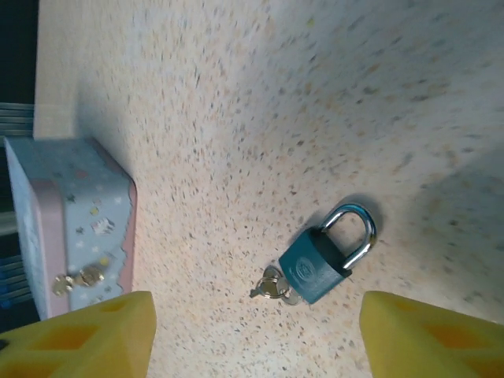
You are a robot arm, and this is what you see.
Which way is the hasp-hung padlock from the gripper, left or right?
right

Tell me how far into the scene the hasp-hung padlock sits, measured from the camera. Give it in meters. Roughly is fine.
0.12 meters

